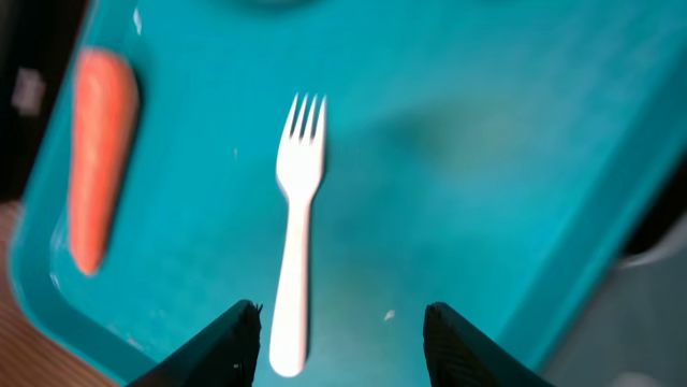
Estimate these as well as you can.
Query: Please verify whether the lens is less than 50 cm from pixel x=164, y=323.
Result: Yes
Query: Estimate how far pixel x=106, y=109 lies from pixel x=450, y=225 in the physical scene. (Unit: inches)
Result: 7.7 in
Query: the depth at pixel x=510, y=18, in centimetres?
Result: 16.8 cm
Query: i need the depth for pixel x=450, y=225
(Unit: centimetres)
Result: 18.1 cm
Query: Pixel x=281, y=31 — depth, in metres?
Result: 0.189 m
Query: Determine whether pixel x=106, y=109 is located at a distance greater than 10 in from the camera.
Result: No
